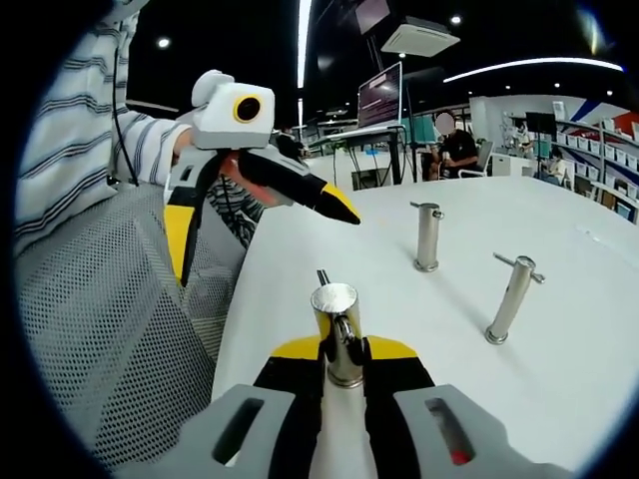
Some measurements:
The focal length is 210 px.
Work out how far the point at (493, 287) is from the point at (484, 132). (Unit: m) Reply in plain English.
Straight line: 6.33 m.
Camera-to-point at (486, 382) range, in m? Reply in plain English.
Close to 0.08 m.
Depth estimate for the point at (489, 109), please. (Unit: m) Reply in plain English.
That's 3.59 m.
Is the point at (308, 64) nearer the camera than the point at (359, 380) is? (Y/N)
N
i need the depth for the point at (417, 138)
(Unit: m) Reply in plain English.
1.59 m from the camera.
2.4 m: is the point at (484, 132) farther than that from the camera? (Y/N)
Y
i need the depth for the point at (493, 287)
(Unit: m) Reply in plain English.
It's about 0.15 m away.
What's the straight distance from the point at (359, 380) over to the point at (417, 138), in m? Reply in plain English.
I get 1.94 m.
